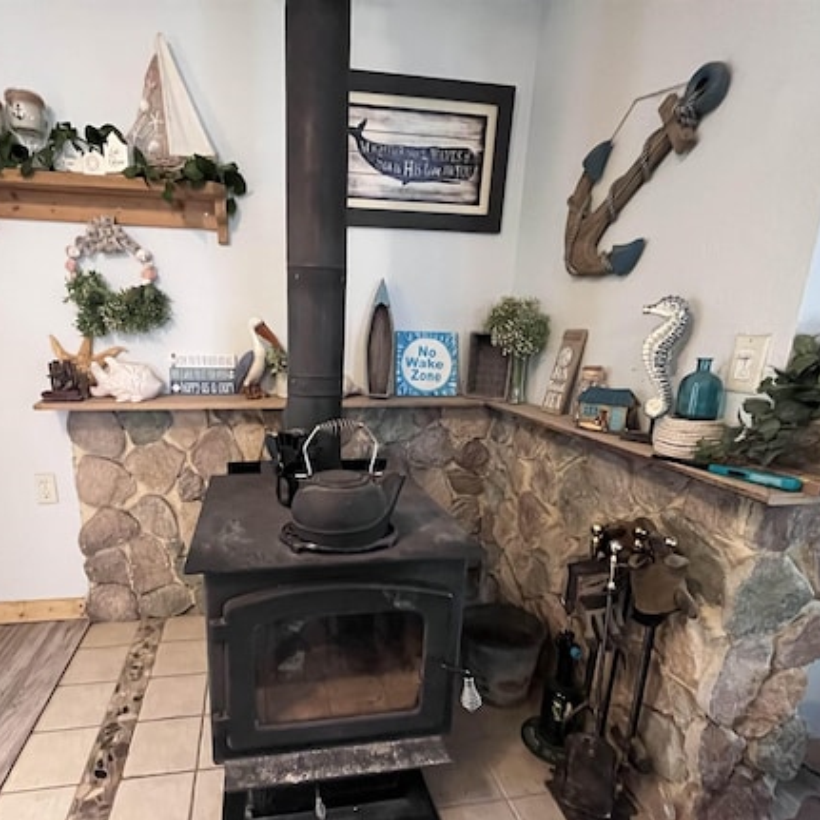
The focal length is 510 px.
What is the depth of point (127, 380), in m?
1.82
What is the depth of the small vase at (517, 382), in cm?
197.4
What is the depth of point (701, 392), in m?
1.17
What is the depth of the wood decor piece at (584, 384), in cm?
160.2
